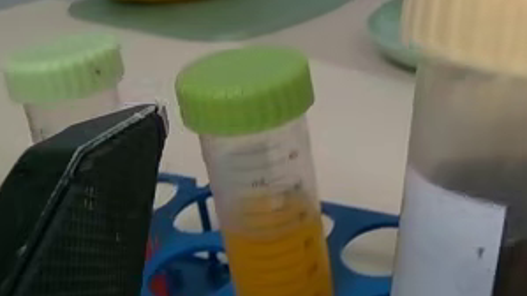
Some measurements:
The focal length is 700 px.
**Can you estimate how wide the ribbed green cap at (244, 90) actually is?**
Somewhere near 3.3 centimeters.

**the ribbed green cap at (244, 90) or the cream cap at (519, 16) nearer to camera**
That would be the cream cap.

**how far away is the cream cap at (519, 16) from the ribbed green cap at (244, 90)**
Roughly 9.3 centimeters.

